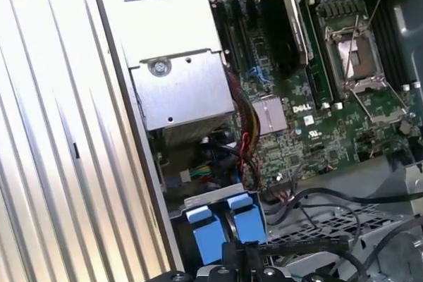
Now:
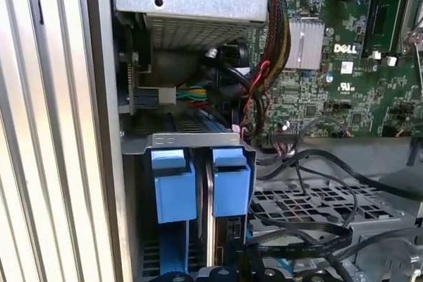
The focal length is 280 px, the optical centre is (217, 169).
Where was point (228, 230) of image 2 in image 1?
hidden
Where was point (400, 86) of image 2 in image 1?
[355, 120]
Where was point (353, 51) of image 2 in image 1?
[308, 107]
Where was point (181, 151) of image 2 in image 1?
[206, 206]
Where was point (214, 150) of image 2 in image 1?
[228, 199]
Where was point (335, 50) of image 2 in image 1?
[295, 111]
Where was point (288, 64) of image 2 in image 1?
[263, 131]
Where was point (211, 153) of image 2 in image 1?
[226, 203]
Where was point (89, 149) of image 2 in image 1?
[127, 243]
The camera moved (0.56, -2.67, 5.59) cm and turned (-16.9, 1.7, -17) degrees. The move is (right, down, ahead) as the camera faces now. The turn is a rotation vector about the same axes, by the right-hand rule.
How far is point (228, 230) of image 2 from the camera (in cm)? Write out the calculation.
In image 1: hidden, so can't triangulate
Depth by eye ≈ 16.5 cm
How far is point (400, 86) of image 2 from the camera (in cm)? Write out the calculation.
In image 1: (355, 120)
Lens distortion: small
Corrected for the turn = (355, 120) rotated by (16.9, -1.7, 17) degrees = (376, 77)
Disparity in x = 376 − 400 = -24 px
Pixels from centre = 376 − 217 = 159 px
Depth = (focal length × move right − pixels from centre × move ahead) ÷ disparity = (280 × 0.56 − 159 × 5.59) ÷ (-24) = (156.8 − 888.81) ÷ (-24) = -732.01 ÷ (-24) = 30.5 cm
